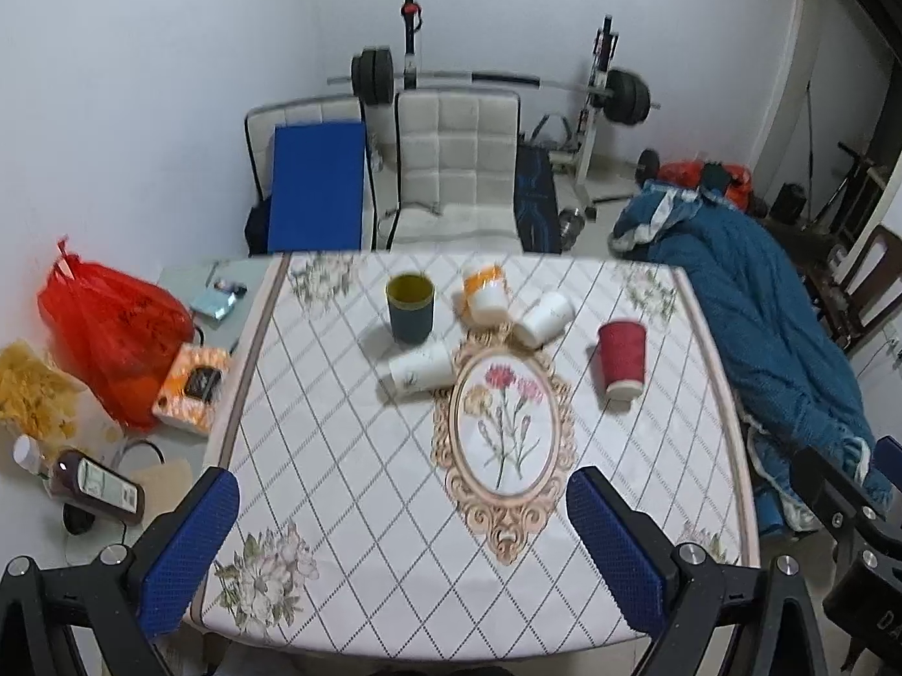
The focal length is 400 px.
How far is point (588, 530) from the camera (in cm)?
9.5
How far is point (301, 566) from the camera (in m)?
0.46
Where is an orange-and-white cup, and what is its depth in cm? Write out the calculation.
Position in the image: (487, 296)
Opposite edges: (483, 266), (489, 325)
Size in the image = √((489 - 483)² + (325 - 266)²) = 59 px
Actual size ≈ 9.8 cm
Depth = focal length × actual size / size in the image = 400 × 9.8 / 59 = 66.4 cm
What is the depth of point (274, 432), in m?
0.58
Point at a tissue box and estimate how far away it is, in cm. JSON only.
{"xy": [191, 390], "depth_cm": 56.2}
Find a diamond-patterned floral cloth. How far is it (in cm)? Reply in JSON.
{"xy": [350, 551], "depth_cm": 47.4}
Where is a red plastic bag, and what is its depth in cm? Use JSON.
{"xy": [120, 331], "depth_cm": 52.0}
